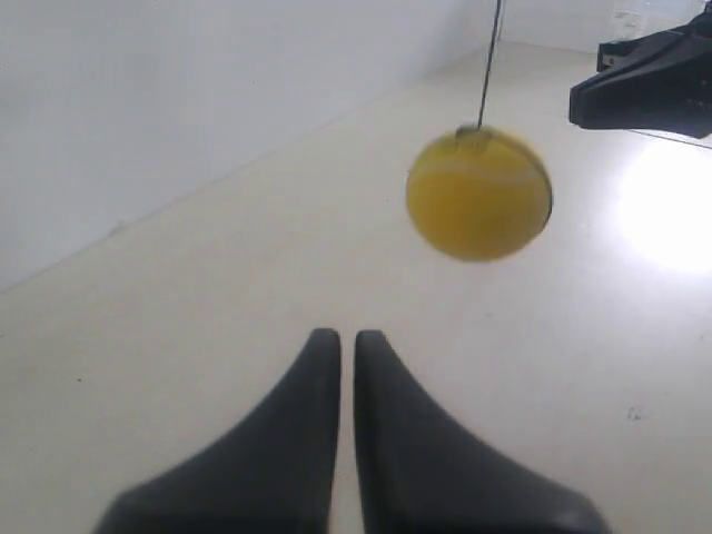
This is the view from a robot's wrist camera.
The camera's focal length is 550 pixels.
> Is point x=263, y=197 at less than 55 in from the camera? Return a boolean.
True
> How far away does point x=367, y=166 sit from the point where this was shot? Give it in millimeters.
683
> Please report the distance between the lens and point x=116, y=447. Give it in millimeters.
349
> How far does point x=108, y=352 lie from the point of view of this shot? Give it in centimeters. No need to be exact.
42
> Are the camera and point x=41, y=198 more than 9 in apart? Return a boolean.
True
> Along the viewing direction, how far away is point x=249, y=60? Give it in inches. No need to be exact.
25
